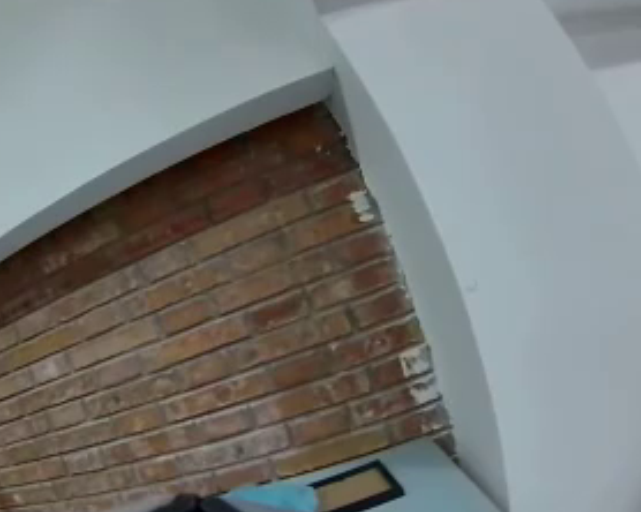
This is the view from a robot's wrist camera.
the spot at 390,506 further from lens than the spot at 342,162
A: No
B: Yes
A
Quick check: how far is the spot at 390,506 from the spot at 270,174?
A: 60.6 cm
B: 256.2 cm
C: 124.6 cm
A
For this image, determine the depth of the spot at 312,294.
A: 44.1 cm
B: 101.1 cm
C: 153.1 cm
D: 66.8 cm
D
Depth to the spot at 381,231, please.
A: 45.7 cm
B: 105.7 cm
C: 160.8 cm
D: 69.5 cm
D
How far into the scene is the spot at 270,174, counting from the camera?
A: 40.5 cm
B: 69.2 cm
B
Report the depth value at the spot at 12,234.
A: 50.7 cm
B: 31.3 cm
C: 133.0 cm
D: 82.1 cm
A
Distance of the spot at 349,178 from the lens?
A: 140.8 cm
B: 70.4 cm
B
